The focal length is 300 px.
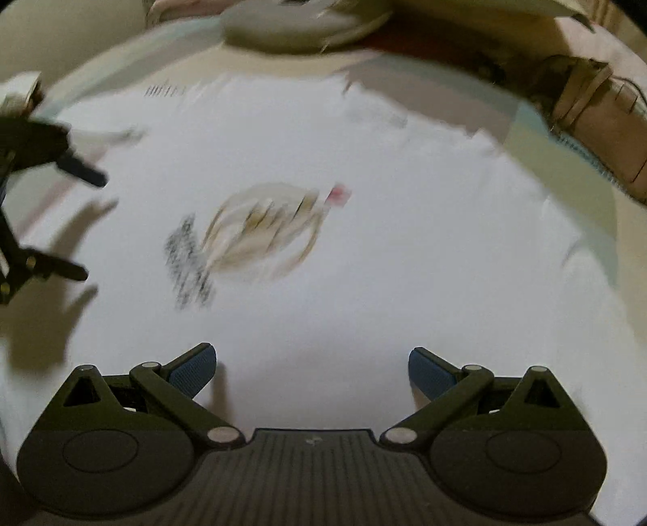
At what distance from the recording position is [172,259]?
0.621 feet

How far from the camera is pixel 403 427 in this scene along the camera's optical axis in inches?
2.38

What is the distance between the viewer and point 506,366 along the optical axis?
0.140m

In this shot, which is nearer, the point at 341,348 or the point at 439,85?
the point at 341,348

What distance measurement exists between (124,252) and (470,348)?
0.243m

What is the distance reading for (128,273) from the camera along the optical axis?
0.608 feet

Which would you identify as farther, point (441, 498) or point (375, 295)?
point (375, 295)

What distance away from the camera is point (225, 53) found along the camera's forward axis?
17.14 inches

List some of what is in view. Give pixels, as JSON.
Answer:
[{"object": "tan bag", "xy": [598, 117]}]

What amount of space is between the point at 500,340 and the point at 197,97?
0.418 meters

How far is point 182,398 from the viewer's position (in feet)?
0.232

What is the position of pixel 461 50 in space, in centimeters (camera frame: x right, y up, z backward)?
(28.8, 44.1, -40.7)

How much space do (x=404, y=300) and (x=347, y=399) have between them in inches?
2.56

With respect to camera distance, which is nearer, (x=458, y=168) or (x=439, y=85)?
(x=458, y=168)

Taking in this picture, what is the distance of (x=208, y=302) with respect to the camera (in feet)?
0.564

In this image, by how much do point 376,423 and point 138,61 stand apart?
0.859 metres

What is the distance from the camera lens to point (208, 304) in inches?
6.73

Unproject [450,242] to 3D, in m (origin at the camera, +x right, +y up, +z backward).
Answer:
(0.092, 0.024, -0.187)
